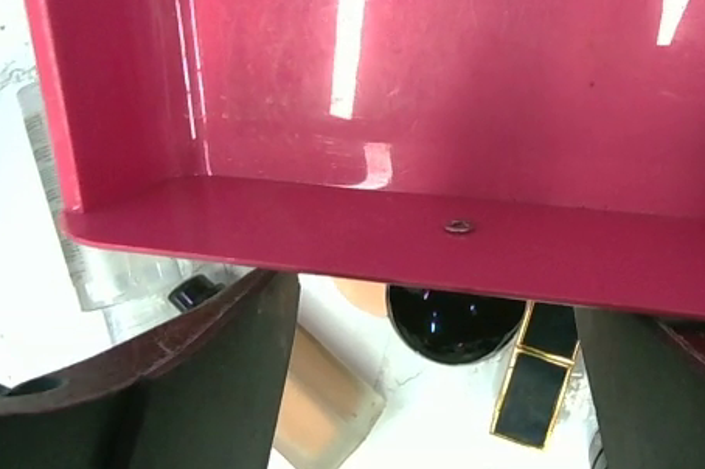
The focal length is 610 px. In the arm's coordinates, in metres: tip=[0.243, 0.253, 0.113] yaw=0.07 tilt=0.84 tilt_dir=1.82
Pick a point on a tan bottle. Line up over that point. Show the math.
Tan bottle: pixel (329, 409)
Going straight down, the gripper lands at: (434, 269)
Offset right in the picture ≈ -0.059 m
Offset up in the picture ≈ -0.070 m
Picture right, in the arm's axes = (cos(yaw), sin(yaw)) = (cos(0.07), sin(0.07)) = (0.998, 0.070)
Picture up, in the arm's axes = (-sin(yaw), cos(yaw)) = (-0.070, 0.998)
Move = offset right × picture right + offset up × picture up = -0.059 × (0.998, 0.070) + (-0.070) × (-0.070, 0.998) = (-0.054, -0.074) m
New position = tip + move = (0.243, 0.253) + (-0.054, -0.074) = (0.189, 0.179) m
Distance to move = √((-0.054)² + (-0.074)²) = 0.092 m
Already lined up (within 0.02 m)? 0.092 ≥ 0.02, so no
